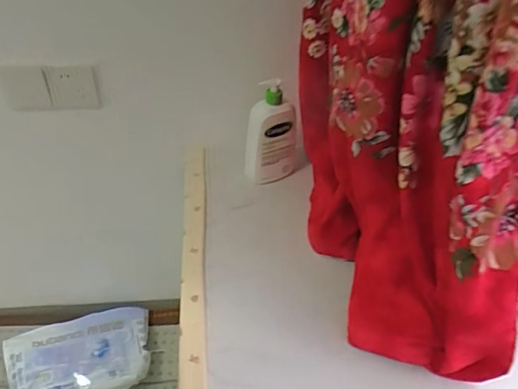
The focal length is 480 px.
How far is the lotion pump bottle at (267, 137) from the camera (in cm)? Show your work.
Opposite edges: (270, 79), (270, 182)
Actual span ≈ 19.2 cm
Apparent span = 182 − 79 = 103 px
Depth = focal length × actual span ÷ apparent span = 480 × 19.2 ÷ 103 = 89.5 cm
